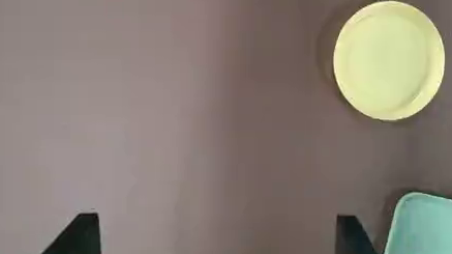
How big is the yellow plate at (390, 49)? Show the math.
Actual size ≈ 18.5 cm
Edge pixels: (388, 1), (388, 119)
Size in the image = 119 - 1 = 118 px
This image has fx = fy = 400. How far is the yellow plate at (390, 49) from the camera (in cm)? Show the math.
Depth = focal length · actual size / size in the image = 400 · 18.5 / 118 = 62.7 cm
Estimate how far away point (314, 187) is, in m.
0.64
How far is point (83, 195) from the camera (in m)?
0.59
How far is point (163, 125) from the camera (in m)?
0.60
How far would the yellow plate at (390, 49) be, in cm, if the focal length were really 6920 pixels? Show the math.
Depth = focal length · actual size / size in the image = 6920 · 18.5 / 118 = 1084.9 cm
